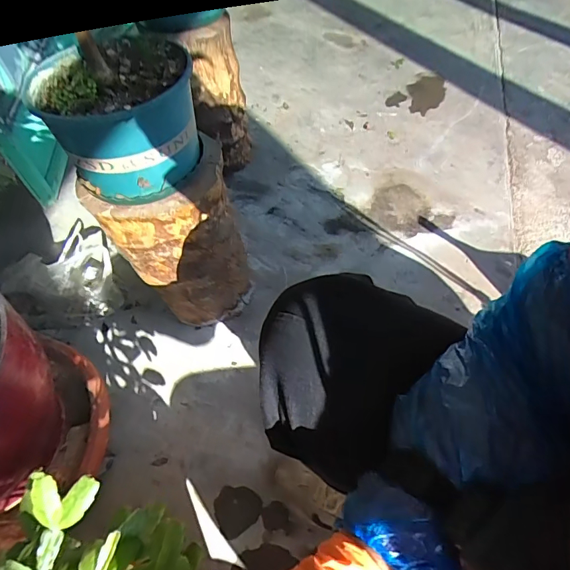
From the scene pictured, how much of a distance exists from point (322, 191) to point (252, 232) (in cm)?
20.6

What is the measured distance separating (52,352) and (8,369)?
0.774ft

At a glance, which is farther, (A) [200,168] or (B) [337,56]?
(B) [337,56]

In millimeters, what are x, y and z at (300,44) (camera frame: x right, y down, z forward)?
(50, -776, 1386)

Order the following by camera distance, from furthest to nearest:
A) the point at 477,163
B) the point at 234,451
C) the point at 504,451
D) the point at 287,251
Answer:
the point at 477,163
the point at 287,251
the point at 234,451
the point at 504,451

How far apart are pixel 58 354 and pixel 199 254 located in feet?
1.016

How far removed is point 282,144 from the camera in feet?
3.659

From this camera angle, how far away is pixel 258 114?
118.3cm

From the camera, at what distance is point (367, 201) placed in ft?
3.253

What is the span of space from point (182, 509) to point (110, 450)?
148mm

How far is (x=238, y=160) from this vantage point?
1048 millimetres

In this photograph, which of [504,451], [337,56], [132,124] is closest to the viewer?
[504,451]

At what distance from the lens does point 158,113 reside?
506 millimetres

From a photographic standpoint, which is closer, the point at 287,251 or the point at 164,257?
the point at 164,257

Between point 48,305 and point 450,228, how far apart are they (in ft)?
2.786

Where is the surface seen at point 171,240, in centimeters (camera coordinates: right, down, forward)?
(-17.0, -6.7, 64.1)

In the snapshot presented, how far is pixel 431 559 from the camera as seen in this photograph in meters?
0.238

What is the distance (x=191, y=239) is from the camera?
65.5 cm

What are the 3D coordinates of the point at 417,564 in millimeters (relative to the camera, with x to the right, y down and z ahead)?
(73, 153, 235)

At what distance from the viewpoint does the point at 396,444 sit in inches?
11.70

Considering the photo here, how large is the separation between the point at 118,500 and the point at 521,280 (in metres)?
0.648

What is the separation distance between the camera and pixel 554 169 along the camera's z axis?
1.001 metres

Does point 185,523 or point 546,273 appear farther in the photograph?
point 185,523
